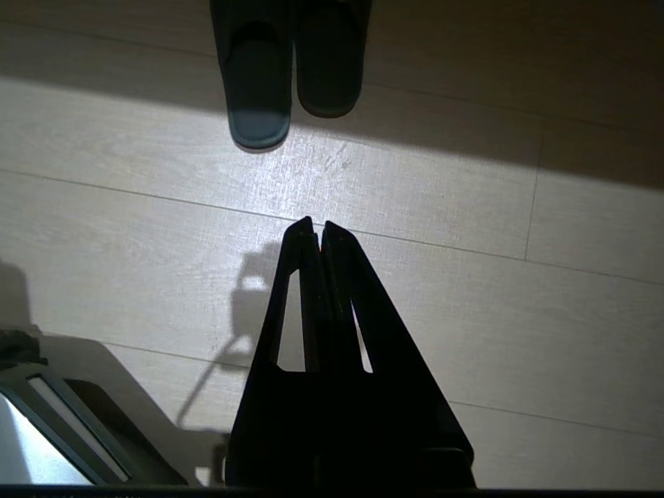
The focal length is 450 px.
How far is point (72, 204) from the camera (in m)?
0.577
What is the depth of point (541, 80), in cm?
59.0
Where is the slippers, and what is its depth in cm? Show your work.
Location: (258, 77)
Endpoints: (221, 75), (363, 75)
Apparent size = 363 - 221 = 142 px
Actual size ≈ 18.1 cm
Distance from the camera = focal length × actual size / apparent size = 450 × 18.1 / 142 = 57.4 cm
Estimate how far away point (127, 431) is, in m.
0.563
